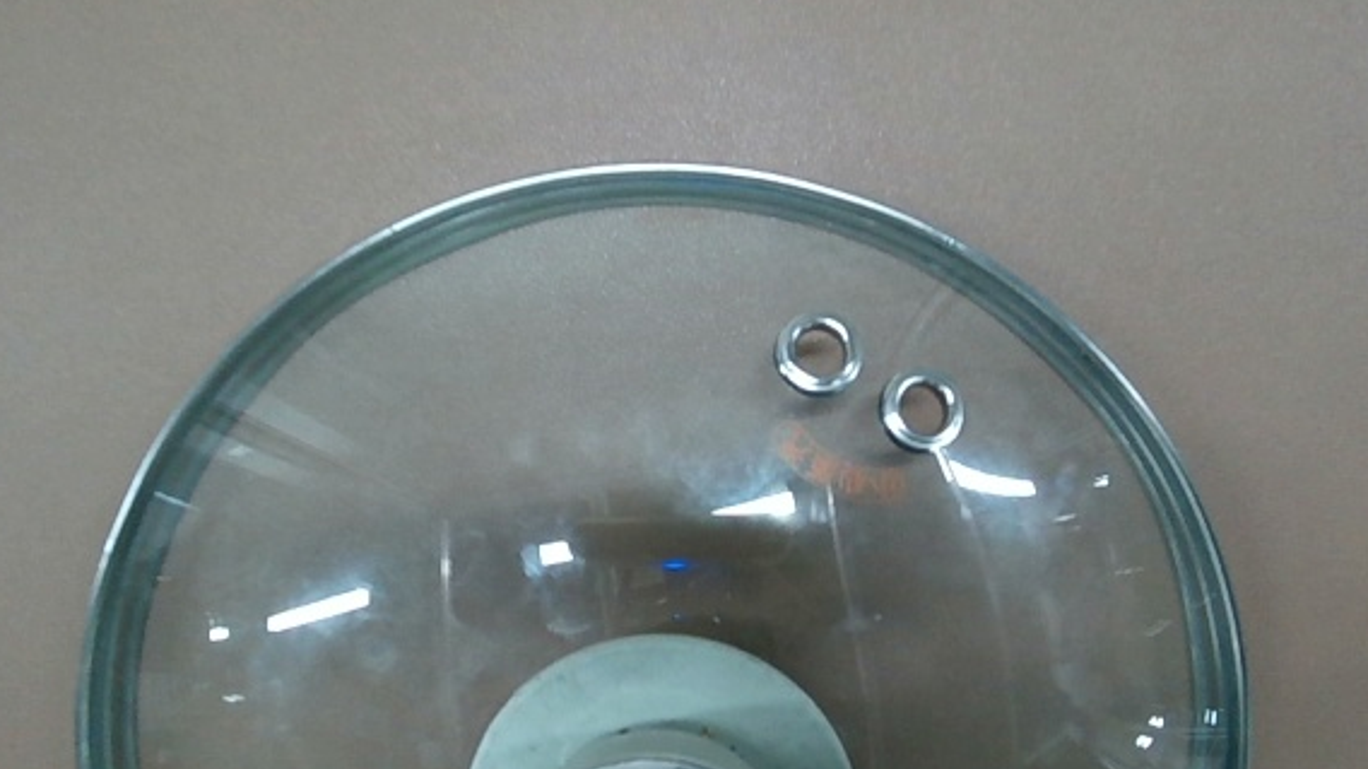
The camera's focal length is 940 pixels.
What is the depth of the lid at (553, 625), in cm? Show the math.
Actual span: about 24.4 cm
Opposite edges: (92, 625), (1234, 625)
Apparent span = 1234 - 92 = 1142 px
Depth = focal length * actual span / apparent span = 940 * 24.4 / 1142 = 20.1 cm
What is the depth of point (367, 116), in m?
0.18
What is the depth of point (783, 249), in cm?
19.0
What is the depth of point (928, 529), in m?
0.20
